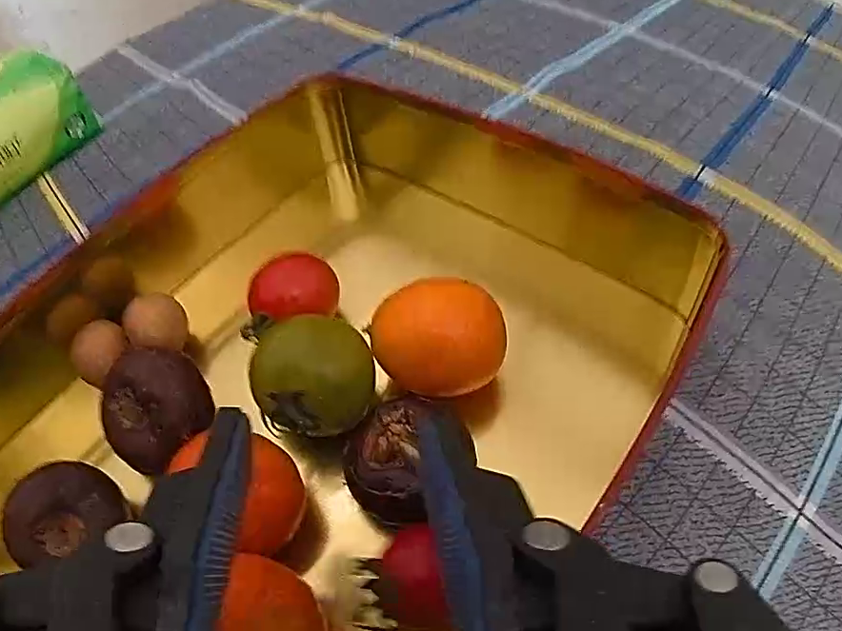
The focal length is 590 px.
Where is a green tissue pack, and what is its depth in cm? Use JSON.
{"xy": [16, 116], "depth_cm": 29.9}
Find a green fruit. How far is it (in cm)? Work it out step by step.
Location: (313, 365)
Edge pixels: (250, 375), (374, 375)
Span in pixels = 374 - 250 = 124 px
Actual span ~ 3.7 cm
Distance = focal length * actual span / span in pixels = 590 * 3.7 / 124 = 17.6 cm
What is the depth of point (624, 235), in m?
0.18
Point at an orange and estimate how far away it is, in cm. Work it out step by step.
Location: (440, 335)
Edge pixels: (370, 336), (506, 336)
Span in pixels = 506 - 370 = 136 px
Actual span ~ 4.0 cm
Distance = focal length * actual span / span in pixels = 590 * 4.0 / 136 = 17.4 cm
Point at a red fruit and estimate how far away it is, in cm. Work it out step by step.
Location: (297, 284)
Edge pixels: (249, 290), (338, 281)
Span in pixels = sqrt((338 - 249)**2 + (290 - 281)**2) = 89 px
Actual span ~ 3.0 cm
Distance = focal length * actual span / span in pixels = 590 * 3.0 / 89 = 19.9 cm
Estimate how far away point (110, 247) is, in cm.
20.3
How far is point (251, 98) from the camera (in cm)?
33.4
